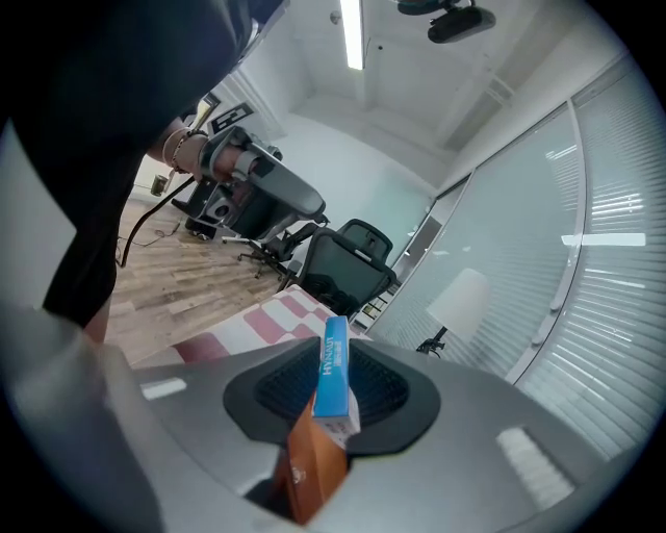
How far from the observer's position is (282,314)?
37.9 centimetres

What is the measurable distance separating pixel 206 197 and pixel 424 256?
1.411m

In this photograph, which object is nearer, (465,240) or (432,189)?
(465,240)

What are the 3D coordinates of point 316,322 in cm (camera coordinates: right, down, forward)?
(-4.9, 17.7, 44.5)

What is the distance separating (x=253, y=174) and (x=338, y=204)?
7.415ft

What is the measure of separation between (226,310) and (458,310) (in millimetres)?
1485

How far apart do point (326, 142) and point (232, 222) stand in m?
2.951

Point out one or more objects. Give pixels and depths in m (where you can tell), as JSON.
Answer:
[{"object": "bandage box", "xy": [333, 373], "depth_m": 0.094}, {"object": "open box", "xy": [312, 470]}]

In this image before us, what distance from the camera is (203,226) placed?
1.669 m

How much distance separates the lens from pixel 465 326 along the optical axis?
0.311 meters

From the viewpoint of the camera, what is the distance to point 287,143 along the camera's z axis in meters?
2.492

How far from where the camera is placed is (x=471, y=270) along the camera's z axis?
0.354 m

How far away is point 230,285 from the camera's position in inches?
56.43

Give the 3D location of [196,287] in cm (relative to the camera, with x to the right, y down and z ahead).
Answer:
(-118.4, 22.0, 109.1)

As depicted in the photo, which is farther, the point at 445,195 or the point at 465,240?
the point at 445,195

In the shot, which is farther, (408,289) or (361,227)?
(408,289)

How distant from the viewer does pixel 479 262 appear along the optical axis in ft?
1.885

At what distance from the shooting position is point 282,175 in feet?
0.554
